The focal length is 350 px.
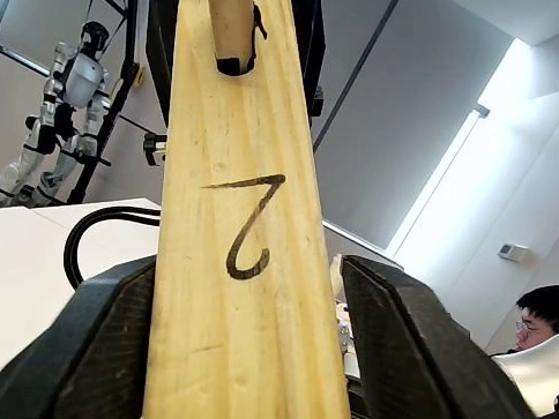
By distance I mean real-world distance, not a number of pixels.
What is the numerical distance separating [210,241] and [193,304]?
1.6 cm

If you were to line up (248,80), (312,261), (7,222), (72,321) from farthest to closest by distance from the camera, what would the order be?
(7,222)
(248,80)
(312,261)
(72,321)

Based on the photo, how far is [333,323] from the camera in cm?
7.6

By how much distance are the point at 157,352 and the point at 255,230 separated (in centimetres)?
3.4

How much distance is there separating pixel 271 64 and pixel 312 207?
44 millimetres

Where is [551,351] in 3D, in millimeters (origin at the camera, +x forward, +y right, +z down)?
(279, 215, 113)

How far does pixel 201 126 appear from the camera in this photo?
0.321ft

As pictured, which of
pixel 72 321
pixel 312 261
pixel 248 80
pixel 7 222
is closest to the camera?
pixel 72 321

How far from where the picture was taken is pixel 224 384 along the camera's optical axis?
68mm

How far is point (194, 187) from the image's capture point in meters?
0.089

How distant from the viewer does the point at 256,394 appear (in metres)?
0.068

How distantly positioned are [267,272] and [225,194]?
0.023 metres

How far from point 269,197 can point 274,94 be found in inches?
1.33

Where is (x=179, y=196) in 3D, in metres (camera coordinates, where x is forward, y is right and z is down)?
(0.088, -0.025, -0.003)

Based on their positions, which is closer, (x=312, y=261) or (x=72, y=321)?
(x=72, y=321)

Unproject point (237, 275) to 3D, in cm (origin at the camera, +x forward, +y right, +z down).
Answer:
(7.8, -1.0, 1.5)

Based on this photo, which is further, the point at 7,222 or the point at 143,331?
the point at 7,222

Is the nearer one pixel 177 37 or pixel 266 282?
pixel 266 282

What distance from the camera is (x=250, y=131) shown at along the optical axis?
0.098 m

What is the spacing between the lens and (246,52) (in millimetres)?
104

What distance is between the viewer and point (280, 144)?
0.097 m

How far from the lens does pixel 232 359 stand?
0.229ft

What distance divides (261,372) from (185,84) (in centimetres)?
8.0
